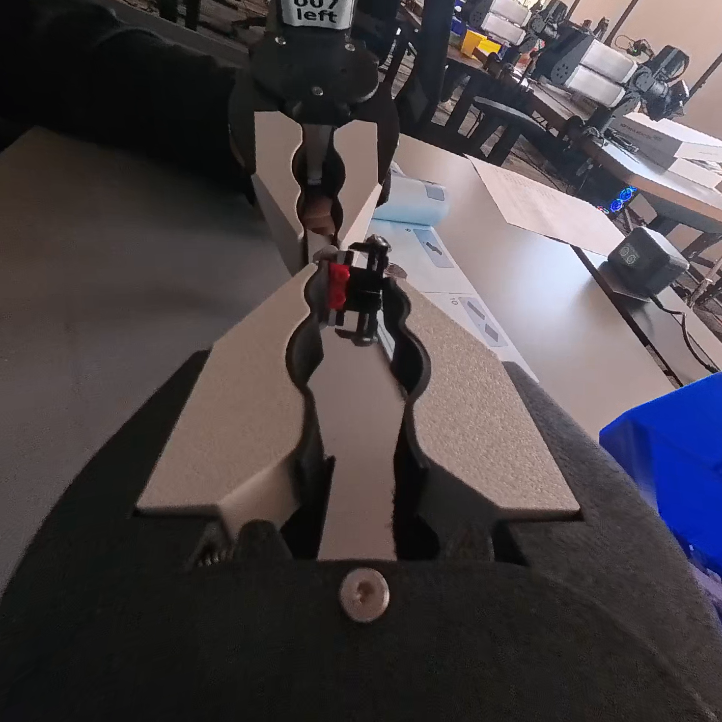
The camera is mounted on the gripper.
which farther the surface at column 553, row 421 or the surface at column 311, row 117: the surface at column 311, row 117
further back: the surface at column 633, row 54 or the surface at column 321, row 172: the surface at column 633, row 54
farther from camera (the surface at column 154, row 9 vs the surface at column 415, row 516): the surface at column 154, row 9
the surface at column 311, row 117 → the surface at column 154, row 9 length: 324 centimeters
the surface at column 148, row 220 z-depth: 27 centimeters
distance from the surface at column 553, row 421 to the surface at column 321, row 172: 22 centimeters
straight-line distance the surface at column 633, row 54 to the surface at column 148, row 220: 434 centimeters
